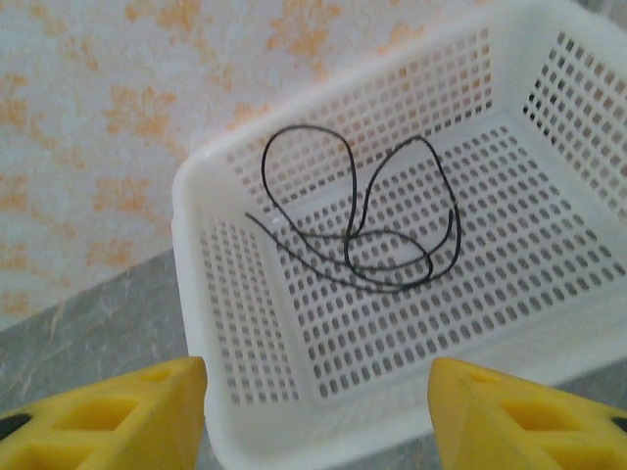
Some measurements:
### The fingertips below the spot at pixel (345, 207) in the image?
Yes

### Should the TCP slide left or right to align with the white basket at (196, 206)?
Left

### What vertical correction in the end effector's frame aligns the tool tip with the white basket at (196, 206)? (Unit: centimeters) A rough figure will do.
Down by 5 cm

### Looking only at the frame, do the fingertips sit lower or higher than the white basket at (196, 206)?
Lower

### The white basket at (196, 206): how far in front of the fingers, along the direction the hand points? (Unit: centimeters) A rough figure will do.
23 cm

